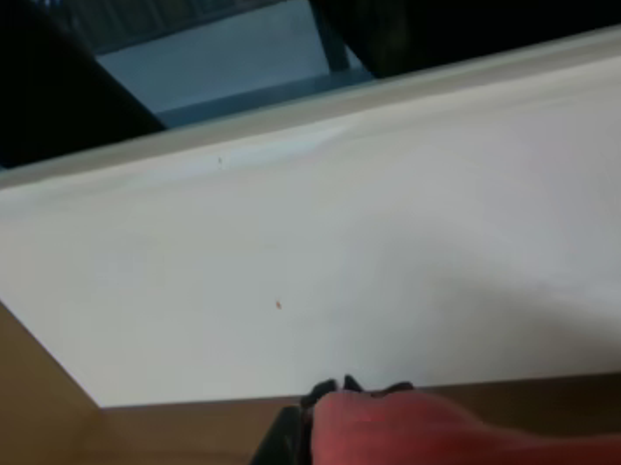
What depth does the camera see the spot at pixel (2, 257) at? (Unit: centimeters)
Depth: 65.7 centimeters.
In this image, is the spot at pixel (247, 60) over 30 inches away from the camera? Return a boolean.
False
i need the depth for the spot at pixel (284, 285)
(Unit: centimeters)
The camera is 61.3 centimeters from the spot at pixel (284, 285).
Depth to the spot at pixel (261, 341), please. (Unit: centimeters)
68.2 centimeters or so.
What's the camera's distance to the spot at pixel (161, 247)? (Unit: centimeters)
Around 60.4 centimeters.
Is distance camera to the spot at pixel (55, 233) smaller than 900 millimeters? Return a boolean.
True
